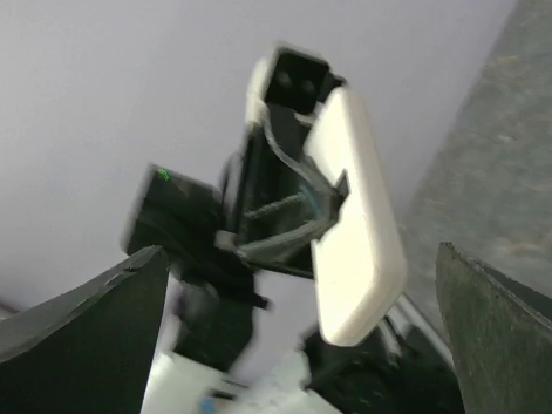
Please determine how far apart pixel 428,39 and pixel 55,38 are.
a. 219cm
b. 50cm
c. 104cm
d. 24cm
b
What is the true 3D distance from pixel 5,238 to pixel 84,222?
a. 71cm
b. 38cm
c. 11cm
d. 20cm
c
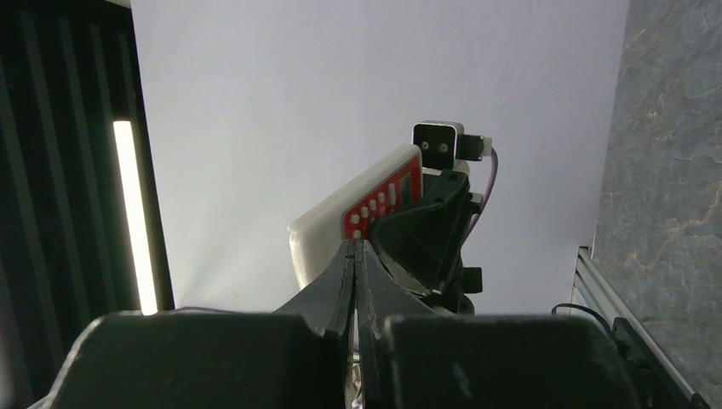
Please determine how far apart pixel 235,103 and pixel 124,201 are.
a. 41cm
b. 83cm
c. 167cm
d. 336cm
c
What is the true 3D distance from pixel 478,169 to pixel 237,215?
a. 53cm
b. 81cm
a
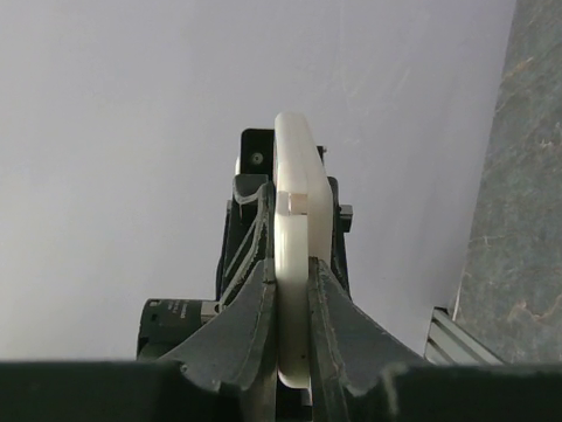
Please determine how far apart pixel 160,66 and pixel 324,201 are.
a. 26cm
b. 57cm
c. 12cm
b
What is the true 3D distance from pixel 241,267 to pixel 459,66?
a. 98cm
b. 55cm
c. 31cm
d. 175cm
b
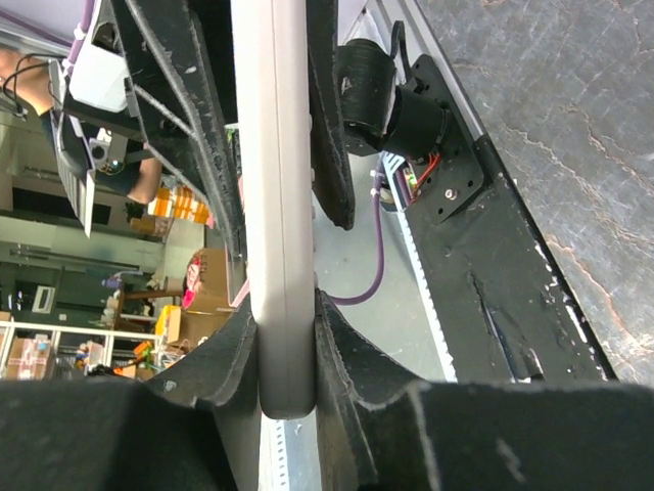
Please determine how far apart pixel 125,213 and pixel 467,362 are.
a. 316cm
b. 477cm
b
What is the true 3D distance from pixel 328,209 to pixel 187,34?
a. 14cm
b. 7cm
b
